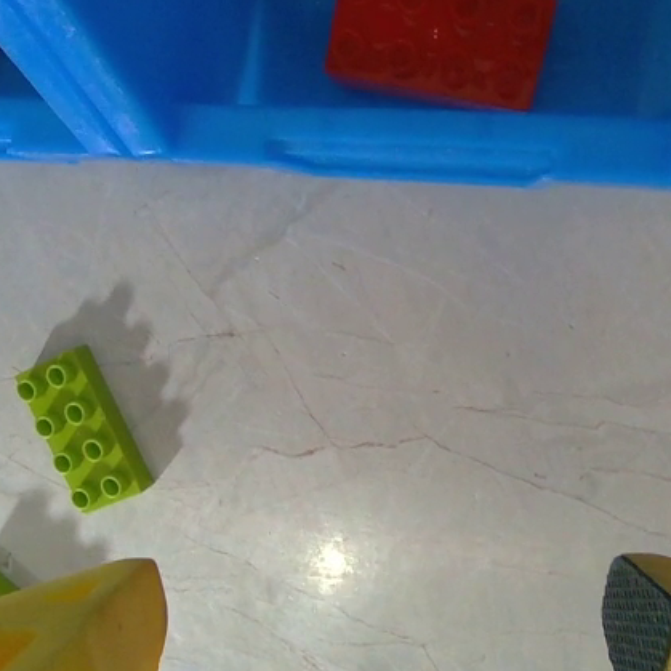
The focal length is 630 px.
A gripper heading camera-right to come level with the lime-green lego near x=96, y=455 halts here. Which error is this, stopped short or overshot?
Overshot
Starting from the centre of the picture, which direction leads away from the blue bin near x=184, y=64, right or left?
Right
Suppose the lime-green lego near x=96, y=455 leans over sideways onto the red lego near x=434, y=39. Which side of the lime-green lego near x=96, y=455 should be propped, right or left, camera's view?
Right
